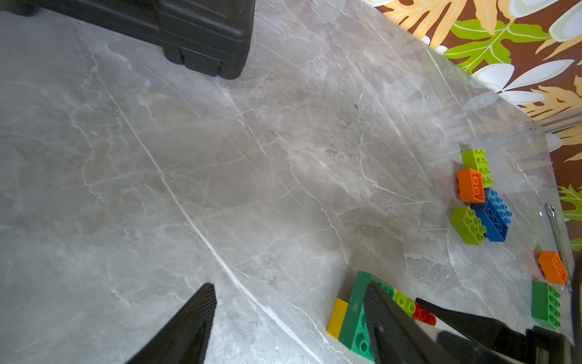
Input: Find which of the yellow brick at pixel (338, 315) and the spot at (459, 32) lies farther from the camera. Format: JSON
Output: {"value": "spot at (459, 32)"}
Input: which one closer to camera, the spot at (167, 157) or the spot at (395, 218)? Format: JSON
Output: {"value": "spot at (167, 157)"}
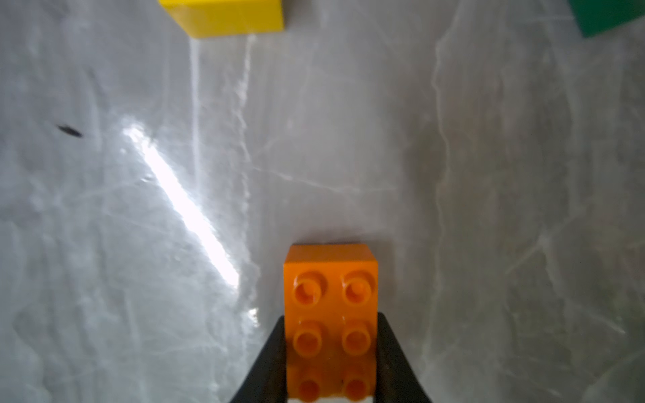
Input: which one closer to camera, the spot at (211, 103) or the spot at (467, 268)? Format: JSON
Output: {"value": "spot at (211, 103)"}
